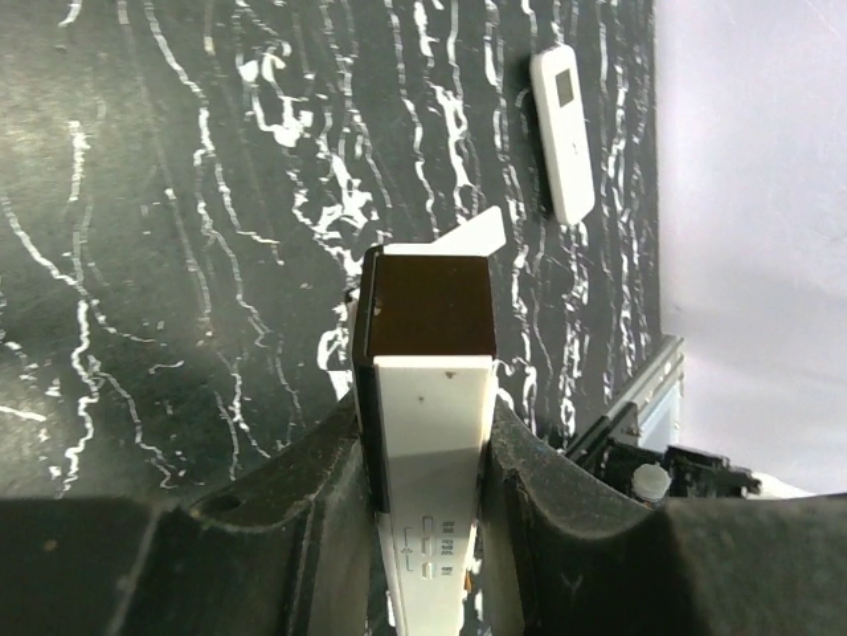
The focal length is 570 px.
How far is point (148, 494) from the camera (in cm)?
22.8
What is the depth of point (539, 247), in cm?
46.6
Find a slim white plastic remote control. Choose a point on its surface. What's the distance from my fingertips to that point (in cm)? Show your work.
Where the fingertips would meet: at (426, 392), depth: about 14.9 cm
Slim white plastic remote control: at (552, 65), depth: about 41.4 cm
Forward = object depth - fingertip depth = 41.4 - 14.9 = 26.5 cm
Right of the fingertips: about 8.7 cm
Down from the fingertips: about -20.5 cm
Total distance = sqrt(forward^2 + right^2 + down^2) = sqrt(26.5^2 + 8.7^2 + (-20.5)^2) = 34.6 cm
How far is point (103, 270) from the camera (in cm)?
20.7
